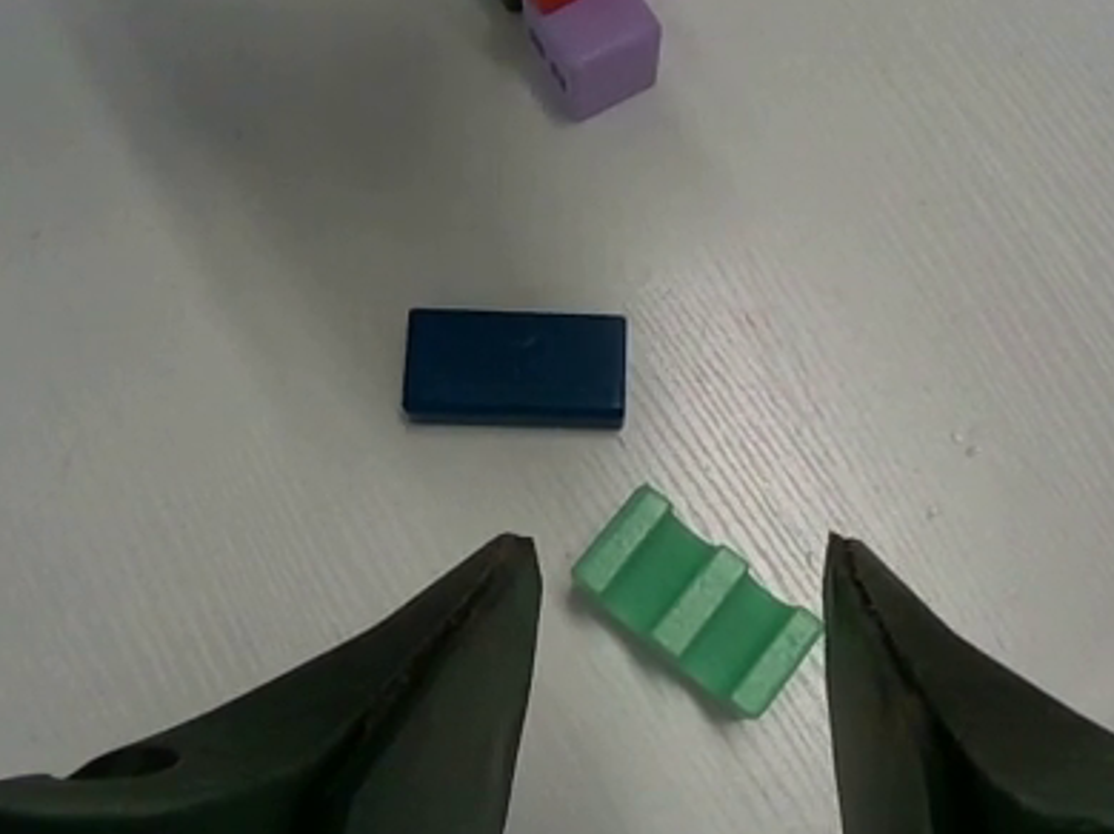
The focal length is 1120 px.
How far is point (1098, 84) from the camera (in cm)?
36.4
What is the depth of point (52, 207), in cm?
31.7
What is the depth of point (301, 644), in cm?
29.4
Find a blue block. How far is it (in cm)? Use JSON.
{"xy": [481, 367], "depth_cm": 30.4}
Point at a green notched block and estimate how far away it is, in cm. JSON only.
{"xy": [684, 595], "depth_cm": 28.0}
